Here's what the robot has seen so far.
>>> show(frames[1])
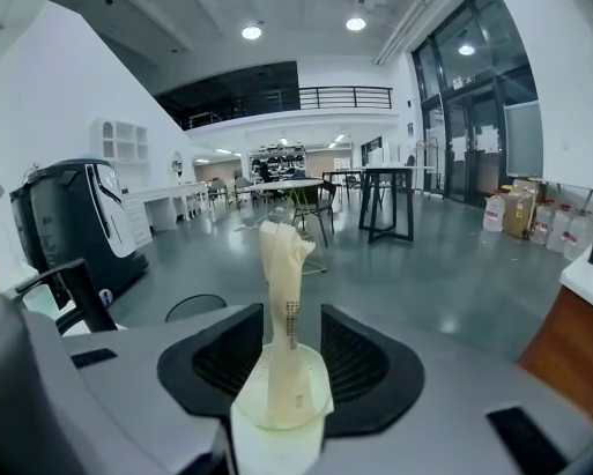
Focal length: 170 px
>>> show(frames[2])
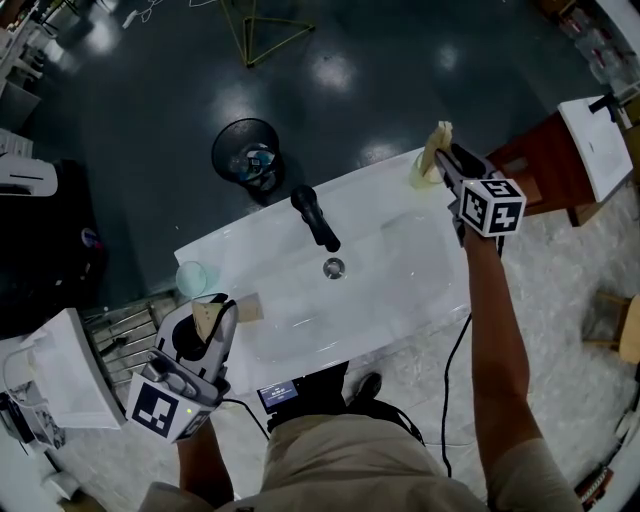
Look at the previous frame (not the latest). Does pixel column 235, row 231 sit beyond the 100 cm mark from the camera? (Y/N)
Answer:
Y
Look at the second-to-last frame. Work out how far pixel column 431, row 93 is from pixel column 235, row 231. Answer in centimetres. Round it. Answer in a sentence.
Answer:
The real-world distance between pixel column 431, row 93 and pixel column 235, row 231 is approximately 610 cm.
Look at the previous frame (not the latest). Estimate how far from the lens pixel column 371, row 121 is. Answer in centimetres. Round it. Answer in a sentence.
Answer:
The distance from the camera to pixel column 371, row 121 comes out to 483 cm.
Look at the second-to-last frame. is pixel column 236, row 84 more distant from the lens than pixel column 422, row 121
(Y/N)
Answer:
Y
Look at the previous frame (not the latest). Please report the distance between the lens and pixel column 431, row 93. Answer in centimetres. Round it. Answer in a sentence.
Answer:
Seen from the camera, pixel column 431, row 93 lies at a depth of 315 cm.
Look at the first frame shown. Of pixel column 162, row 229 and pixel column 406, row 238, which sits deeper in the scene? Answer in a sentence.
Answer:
Between pixel column 406, row 238 and pixel column 162, row 229, the one that lies farther from the camera is pixel column 162, row 229.
